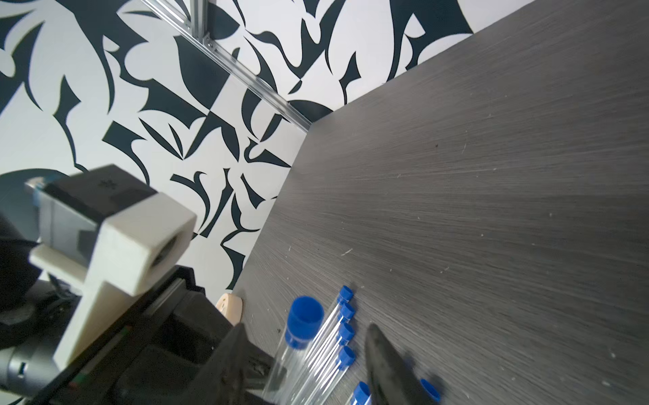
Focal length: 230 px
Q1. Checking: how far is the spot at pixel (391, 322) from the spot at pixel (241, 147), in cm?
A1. 66.3 cm

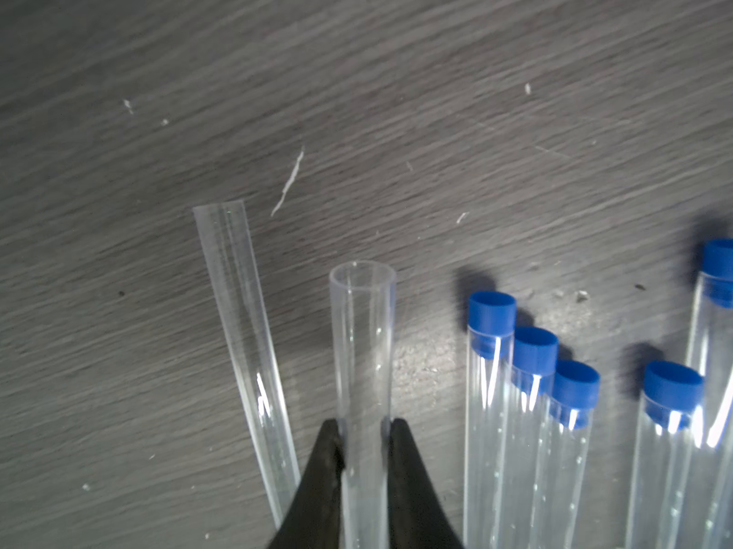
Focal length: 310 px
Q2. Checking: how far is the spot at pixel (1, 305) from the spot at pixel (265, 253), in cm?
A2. 10.4 cm

